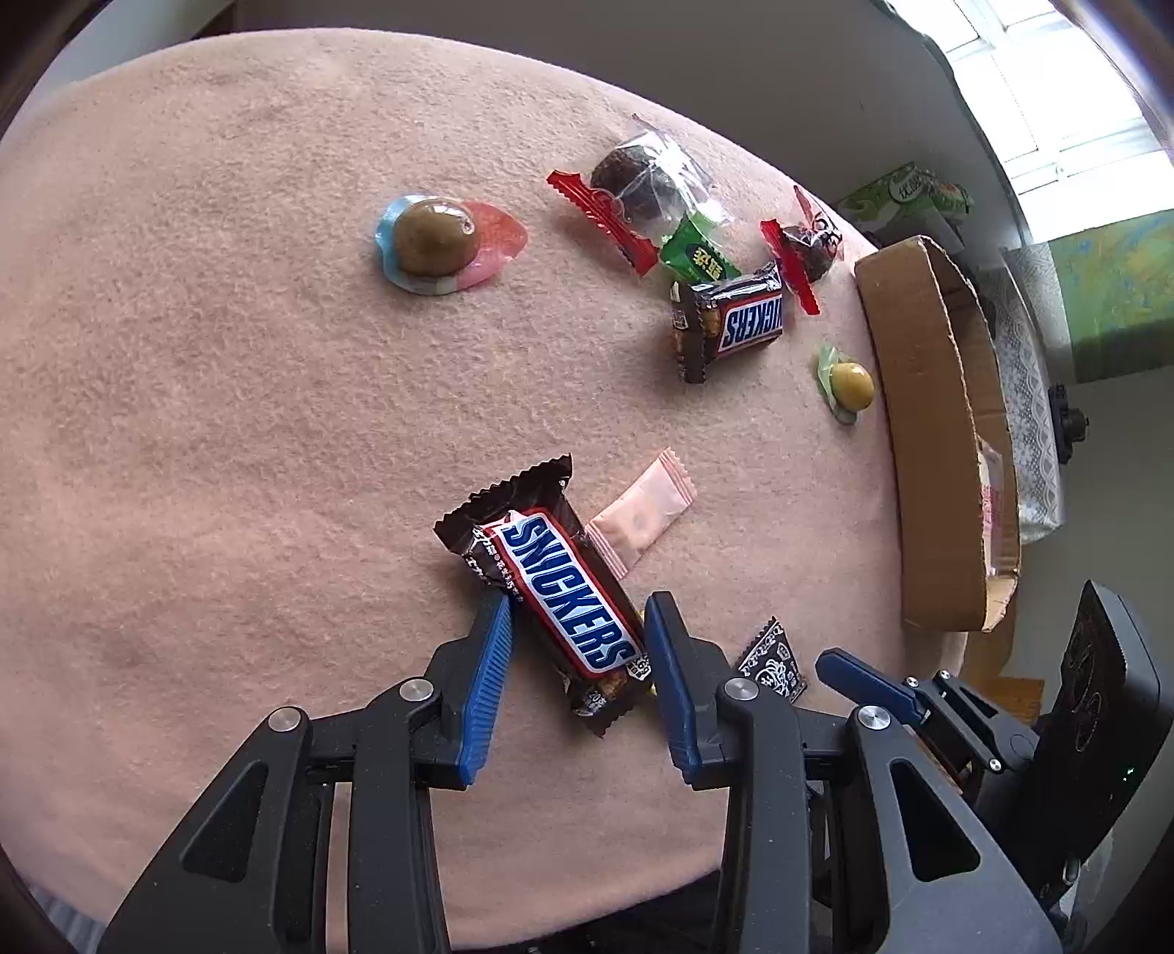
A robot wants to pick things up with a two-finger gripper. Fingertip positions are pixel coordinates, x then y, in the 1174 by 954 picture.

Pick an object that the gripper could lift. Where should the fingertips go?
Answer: [[641, 264], [766, 379]]

